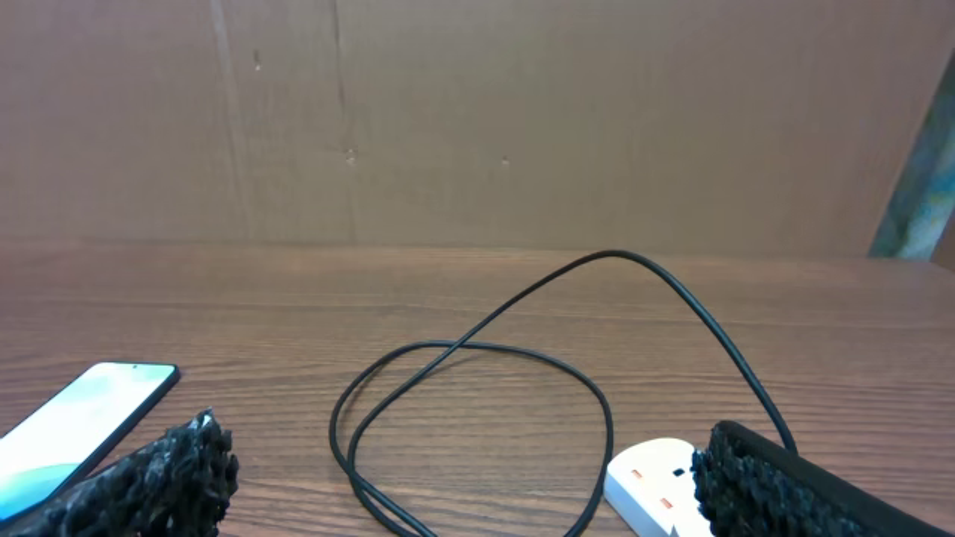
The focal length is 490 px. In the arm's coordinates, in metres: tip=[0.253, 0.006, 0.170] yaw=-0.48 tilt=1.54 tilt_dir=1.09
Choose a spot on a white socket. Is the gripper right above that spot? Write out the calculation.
White socket: pixel (649, 485)
Spot straight below the gripper: below the image
Error right in the image ~ 0.101 m
Error up in the image ~ 0.122 m
Image right, in the arm's axes = (cos(yaw), sin(yaw)) = (cos(-0.48), sin(-0.48)) = (0.887, -0.462)
Image up, in the arm's axes = (-sin(yaw), cos(yaw)) = (0.462, 0.887)
Move = error right * image right + error up * image up = 0.101 * (0.887, -0.462) + 0.122 * (0.462, 0.887) = (0.146, 0.062) m
Goal = tip + move = (0.253, 0.006) + (0.146, 0.062) = (0.399, 0.068) m
Length of the move = sqrt(0.146**2 + 0.062**2) = 0.159 m
Lined up (within 0.02 m)? 0.159 >= 0.02, so no
